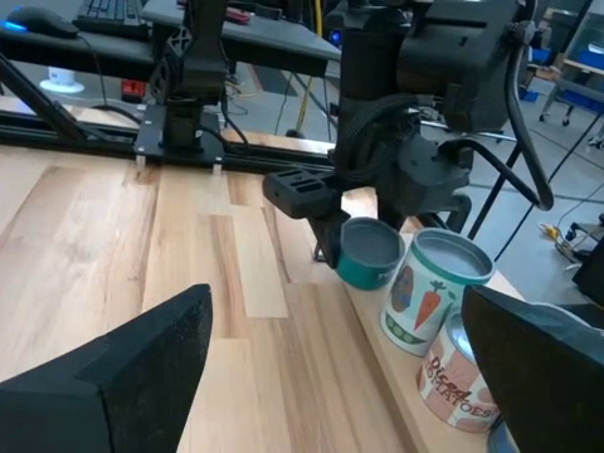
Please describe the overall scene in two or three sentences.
A wooden tabletop occupies much of the view, with a black robotic arm mounted at its far side and several food-themed containers near its right edge. Two dark gripper fingers extend into the foreground from the lower corners. Behind the table, a computer keyboard and mouse rest on a desk in what appears to be a workshop or laboratory.

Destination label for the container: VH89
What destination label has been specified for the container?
The label is VH89.

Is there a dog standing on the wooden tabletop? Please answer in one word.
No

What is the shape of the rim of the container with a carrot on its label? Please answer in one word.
Circular

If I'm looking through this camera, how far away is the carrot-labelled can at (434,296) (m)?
0.295

